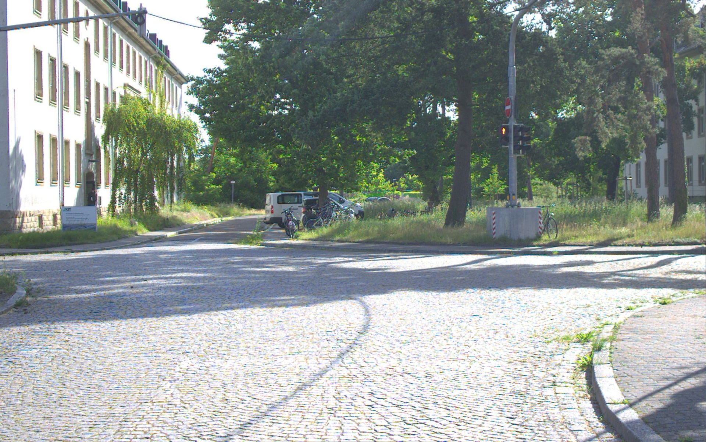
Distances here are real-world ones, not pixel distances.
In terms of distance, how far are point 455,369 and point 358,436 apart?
130 inches

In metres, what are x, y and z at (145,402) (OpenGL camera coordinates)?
(-1.51, -1.35, -9.25)

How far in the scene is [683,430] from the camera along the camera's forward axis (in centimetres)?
792

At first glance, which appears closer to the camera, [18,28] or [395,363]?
[395,363]

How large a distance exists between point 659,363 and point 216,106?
150ft

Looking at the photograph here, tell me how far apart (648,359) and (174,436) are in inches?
195

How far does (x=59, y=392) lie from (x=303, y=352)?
2.88 metres

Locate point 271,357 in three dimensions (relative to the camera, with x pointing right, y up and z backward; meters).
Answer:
(-0.75, -1.31, -11.83)

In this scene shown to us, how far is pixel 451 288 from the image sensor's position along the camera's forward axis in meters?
20.6

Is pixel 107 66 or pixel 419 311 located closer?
pixel 419 311

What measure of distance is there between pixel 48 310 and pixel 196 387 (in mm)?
8154

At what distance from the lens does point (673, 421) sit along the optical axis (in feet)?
27.0

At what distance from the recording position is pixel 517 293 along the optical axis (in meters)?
19.6

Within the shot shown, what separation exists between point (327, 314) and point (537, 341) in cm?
350

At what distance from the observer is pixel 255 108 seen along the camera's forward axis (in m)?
56.2

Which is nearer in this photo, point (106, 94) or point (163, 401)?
point (163, 401)

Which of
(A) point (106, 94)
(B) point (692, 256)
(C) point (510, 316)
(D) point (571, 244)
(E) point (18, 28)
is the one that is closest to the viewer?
(C) point (510, 316)

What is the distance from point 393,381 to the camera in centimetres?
1039

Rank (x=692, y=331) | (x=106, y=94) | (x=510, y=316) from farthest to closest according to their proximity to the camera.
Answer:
(x=106, y=94) → (x=510, y=316) → (x=692, y=331)

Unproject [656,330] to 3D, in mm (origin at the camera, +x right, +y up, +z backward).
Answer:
(3303, -1225, -13594)

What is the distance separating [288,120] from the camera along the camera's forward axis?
5500 centimetres

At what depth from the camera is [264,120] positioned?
55.6 metres

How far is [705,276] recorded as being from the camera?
927 inches
